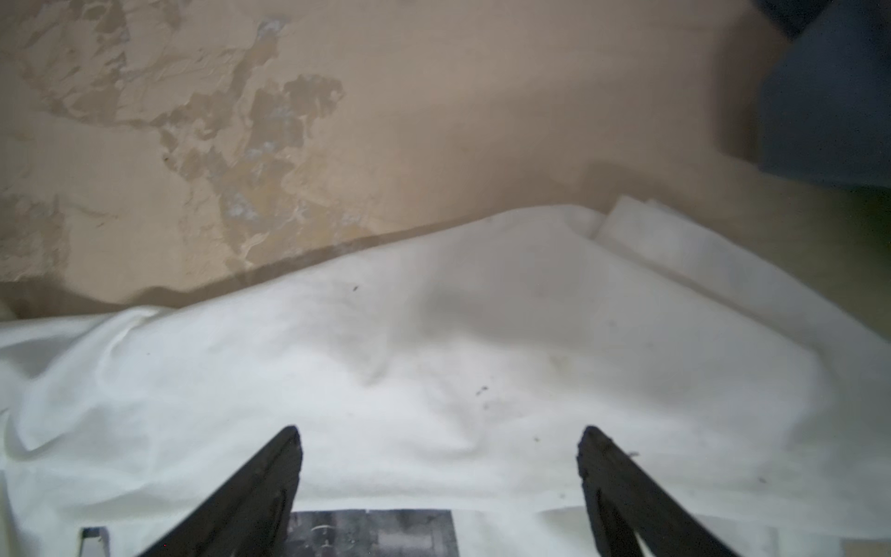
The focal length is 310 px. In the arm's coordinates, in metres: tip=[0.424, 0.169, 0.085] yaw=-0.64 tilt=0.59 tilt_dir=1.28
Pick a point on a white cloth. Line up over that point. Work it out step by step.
White cloth: pixel (441, 352)
Spot straight below the gripper: (463, 399)
Gap right in the image ≈ -0.010 m
Gap up in the image ≈ 0.020 m
Image right, in the arm's axes = (cos(yaw), sin(yaw)) = (cos(-0.64), sin(-0.64)) = (0.802, -0.597)
Image up, in the arm's axes = (-sin(yaw), cos(yaw)) = (0.597, 0.802)
Move = gap right × image right + gap up × image up = -0.010 × (0.802, -0.597) + 0.020 × (0.597, 0.802) = (0.004, 0.022) m
Target = tip + move = (0.424, 0.169) + (0.004, 0.022) = (0.428, 0.191) m
Length of the move = √(0.004² + 0.022²) = 0.022 m
Lined up before moving (within 0.02 m)? 0.022 ≥ 0.02, so no
